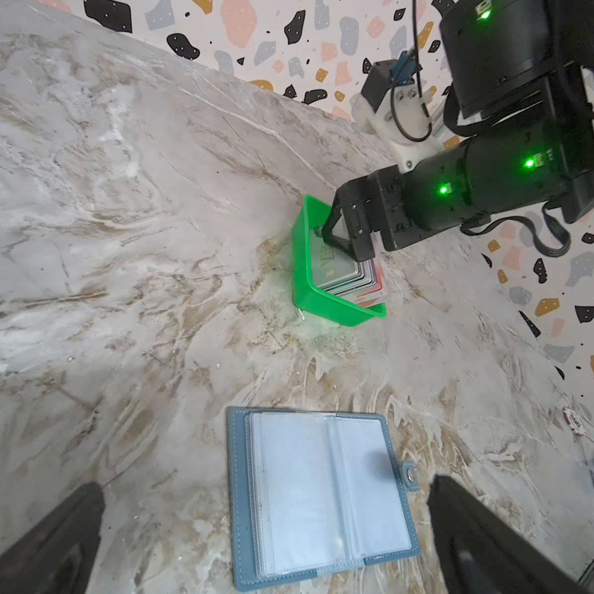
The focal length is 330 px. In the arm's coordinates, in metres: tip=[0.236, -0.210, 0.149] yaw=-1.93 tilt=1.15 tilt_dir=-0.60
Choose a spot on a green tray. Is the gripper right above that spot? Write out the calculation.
Green tray: pixel (311, 300)
Going straight down, the gripper lands at: (154, 533)
Offset right in the picture ≈ 0.110 m
Offset up in the picture ≈ 0.180 m
Picture right, in the arm's axes = (cos(yaw), sin(yaw)) = (cos(-1.93), sin(-1.93)) = (-0.352, -0.936)
Picture up, in the arm's axes = (-sin(yaw), cos(yaw)) = (0.936, -0.352)
Move = offset right · picture right + offset up · picture up = 0.110 · (-0.352, -0.936) + 0.180 · (0.936, -0.352) = (0.130, -0.166) m
Goal = tip + move = (0.236, -0.210) + (0.130, -0.166) = (0.366, -0.376) m
Length of the move = √(0.130² + (-0.166)²) = 0.211 m
Lined up (within 0.02 m)? 0.211 ≥ 0.02, so no
